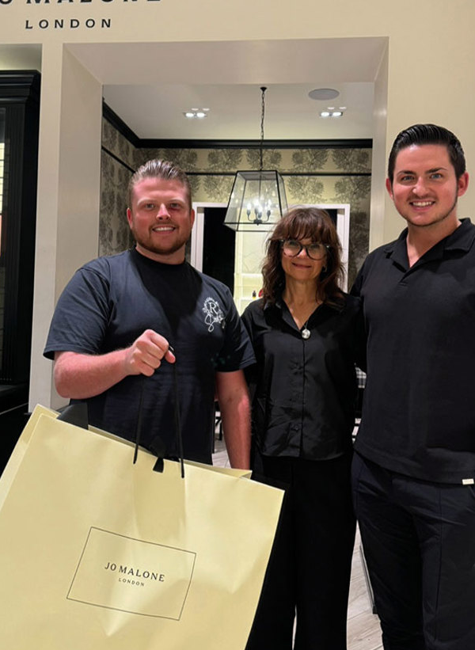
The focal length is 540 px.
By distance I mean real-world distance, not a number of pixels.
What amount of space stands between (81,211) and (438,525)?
2143 mm

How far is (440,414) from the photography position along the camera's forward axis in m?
1.23

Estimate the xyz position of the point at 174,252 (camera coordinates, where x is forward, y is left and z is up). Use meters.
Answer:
(1.37, 0.16, 0.18)

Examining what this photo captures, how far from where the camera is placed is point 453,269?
1.24m

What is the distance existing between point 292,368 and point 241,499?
601 millimetres

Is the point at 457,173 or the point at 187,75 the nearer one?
the point at 457,173

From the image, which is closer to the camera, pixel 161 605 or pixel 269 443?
pixel 161 605

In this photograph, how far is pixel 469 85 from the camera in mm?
2114

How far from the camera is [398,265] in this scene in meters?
1.36

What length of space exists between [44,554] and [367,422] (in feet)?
2.71

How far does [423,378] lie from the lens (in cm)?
124

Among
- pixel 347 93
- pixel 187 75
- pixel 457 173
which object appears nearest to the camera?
pixel 457 173

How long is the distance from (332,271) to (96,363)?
716 mm

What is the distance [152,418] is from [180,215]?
0.50 metres

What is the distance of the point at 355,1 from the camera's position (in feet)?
7.17

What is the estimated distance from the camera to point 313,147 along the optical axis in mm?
5789

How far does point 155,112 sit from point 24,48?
2.64 metres

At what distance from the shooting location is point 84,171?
8.69 feet

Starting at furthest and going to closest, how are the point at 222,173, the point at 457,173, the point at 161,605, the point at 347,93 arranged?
1. the point at 222,173
2. the point at 347,93
3. the point at 457,173
4. the point at 161,605

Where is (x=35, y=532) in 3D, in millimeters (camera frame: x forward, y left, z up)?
(857, 318, -326)

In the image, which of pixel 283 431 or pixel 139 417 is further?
pixel 283 431

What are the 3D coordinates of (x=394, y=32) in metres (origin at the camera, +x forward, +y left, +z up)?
(2.16, -0.65, 1.20)

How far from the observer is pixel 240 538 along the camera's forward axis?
89 centimetres
